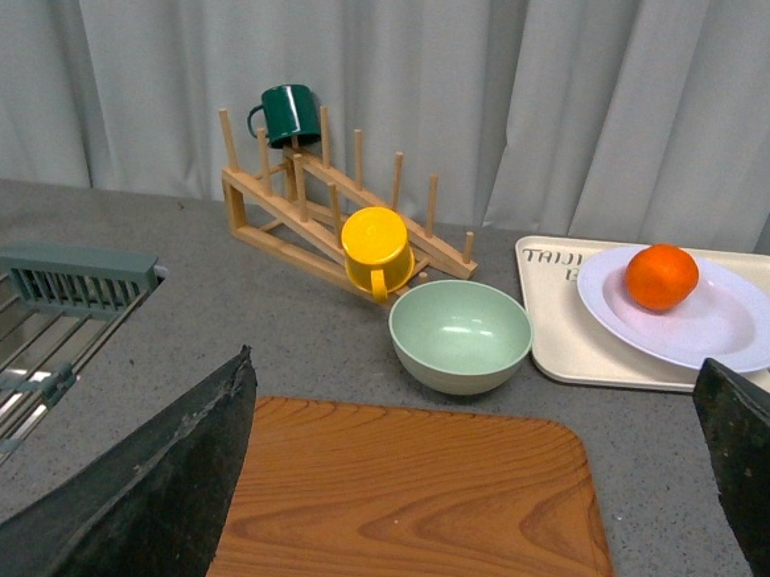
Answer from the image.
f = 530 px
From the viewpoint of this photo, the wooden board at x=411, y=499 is 39 centimeters away.
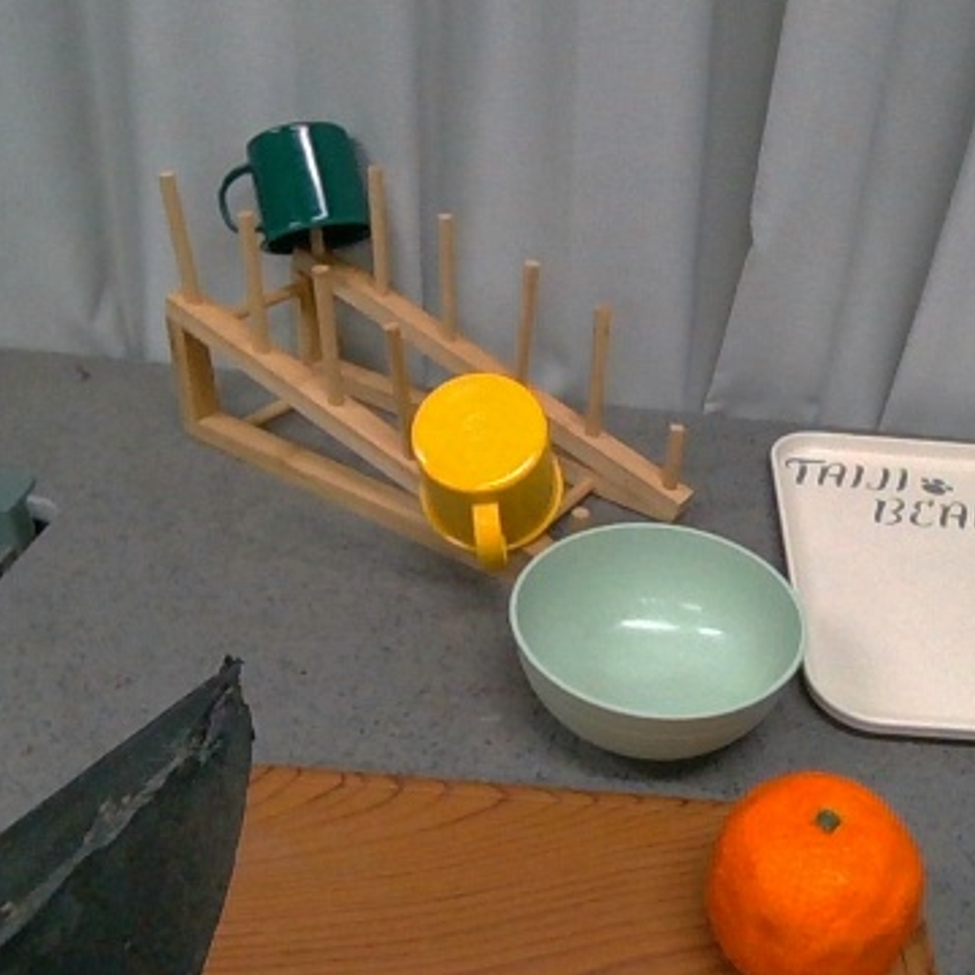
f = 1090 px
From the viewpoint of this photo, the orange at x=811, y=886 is 36 centimeters away.
